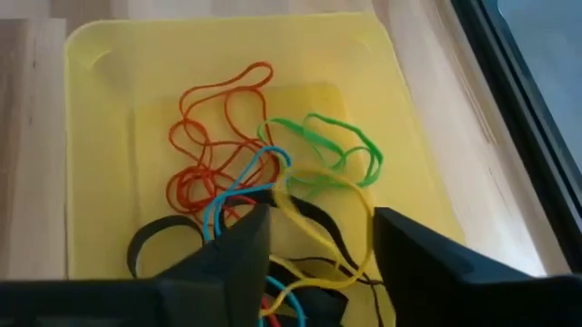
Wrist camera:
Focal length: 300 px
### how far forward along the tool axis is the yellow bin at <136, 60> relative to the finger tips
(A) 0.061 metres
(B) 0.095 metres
B

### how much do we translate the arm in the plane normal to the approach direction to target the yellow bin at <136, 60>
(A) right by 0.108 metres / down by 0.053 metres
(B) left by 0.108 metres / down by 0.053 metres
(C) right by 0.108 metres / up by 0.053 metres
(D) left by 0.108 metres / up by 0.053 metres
D

